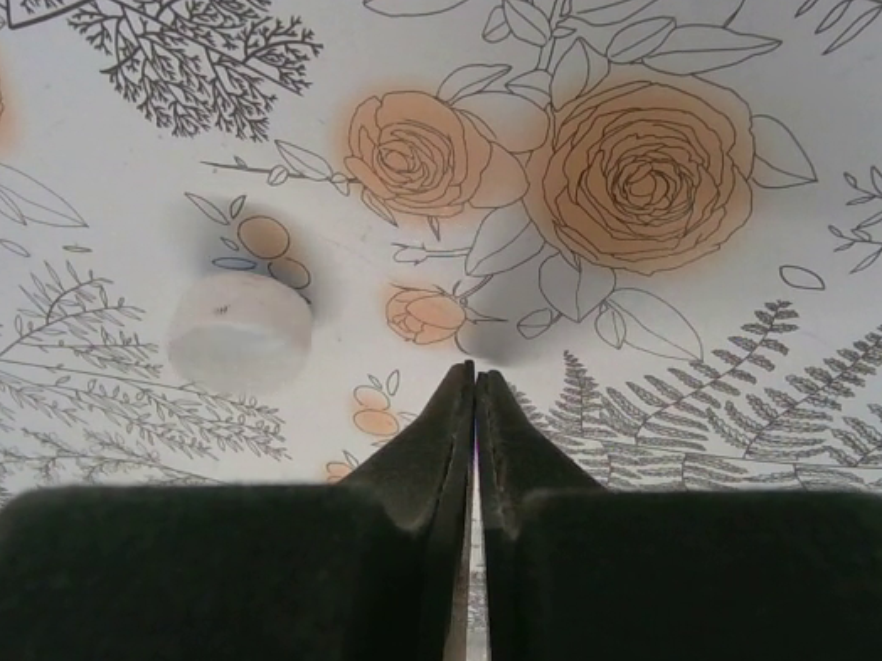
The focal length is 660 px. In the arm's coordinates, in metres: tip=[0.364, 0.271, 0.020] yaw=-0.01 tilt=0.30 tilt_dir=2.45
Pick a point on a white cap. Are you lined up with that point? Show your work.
White cap: pixel (241, 335)
Spot straight below the gripper: (482, 359)
Offset right in the picture: about -0.050 m
Offset up in the picture: about 0.009 m
Picture right, in the arm's axes = (cos(yaw), sin(yaw)) = (cos(-0.01), sin(-0.01)) = (1.000, -0.010)
Picture up, in the arm's axes = (-sin(yaw), cos(yaw)) = (0.010, 1.000)
Move = offset right * picture right + offset up * picture up = -0.050 * (1.000, -0.010) + 0.009 * (0.010, 1.000) = (-0.050, 0.009) m
Goal = tip + move = (0.364, 0.271) + (-0.050, 0.009) = (0.314, 0.280) m
Distance to move = sqrt((-0.050)^2 + 0.009^2) = 0.051 m
Lined up (within 0.02 m)? 0.051 >= 0.02, so no
